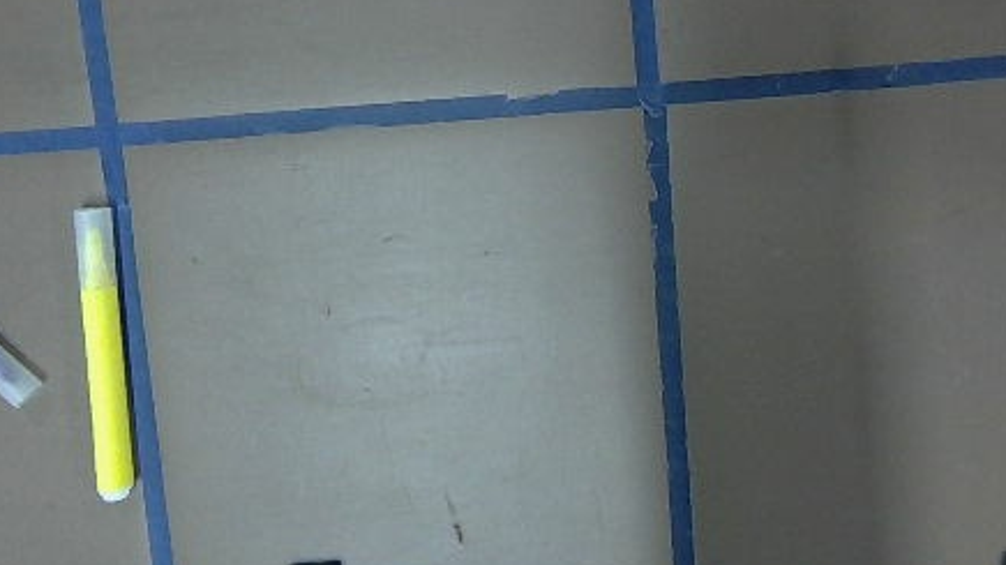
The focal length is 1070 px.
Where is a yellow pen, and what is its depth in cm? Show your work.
Pixel: (104, 356)
Opposite edges: (92, 206), (118, 502)
Apparent span = sqrt((118 - 92)^2 + (502 - 206)^2) = 297 px
Actual span ≈ 13.5 cm
Distance from the camera = focal length * actual span / apparent span = 1070 * 13.5 / 297 = 48.6 cm
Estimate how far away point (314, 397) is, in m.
0.487
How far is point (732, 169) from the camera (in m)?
0.472
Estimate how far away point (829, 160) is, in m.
0.471
